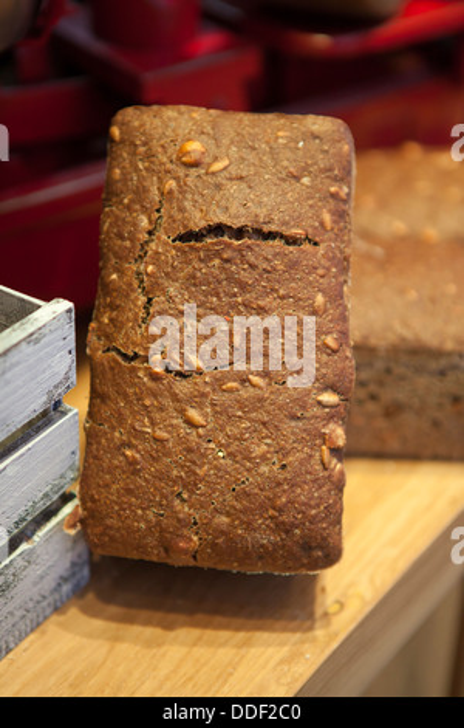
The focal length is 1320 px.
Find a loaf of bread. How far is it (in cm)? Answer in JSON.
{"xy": [229, 270], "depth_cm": 54.9}
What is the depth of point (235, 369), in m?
0.548
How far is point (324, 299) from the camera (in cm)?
54.9
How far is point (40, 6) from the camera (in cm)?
60.3
